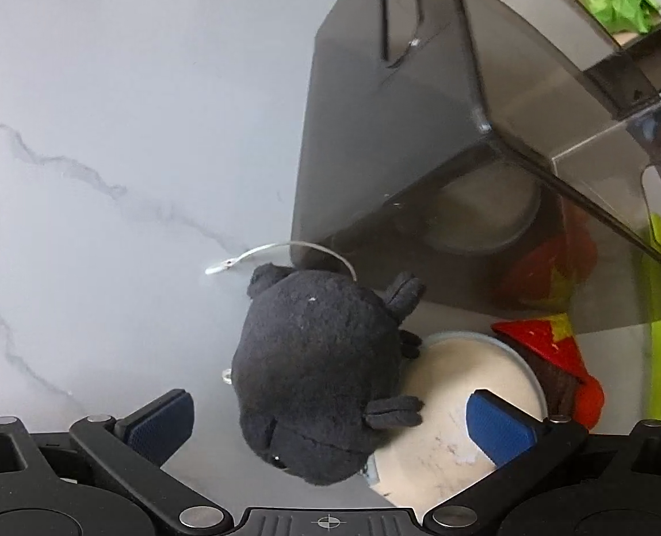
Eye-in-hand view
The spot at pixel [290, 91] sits 9.8 inches from the camera.
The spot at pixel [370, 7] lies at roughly 7.7 inches from the camera.
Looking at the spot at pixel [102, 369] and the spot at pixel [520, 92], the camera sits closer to the spot at pixel [102, 369].
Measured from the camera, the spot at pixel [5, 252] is 6.0 inches away.
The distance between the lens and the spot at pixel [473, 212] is 5.6 inches.
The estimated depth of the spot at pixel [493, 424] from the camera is 4.5 inches.
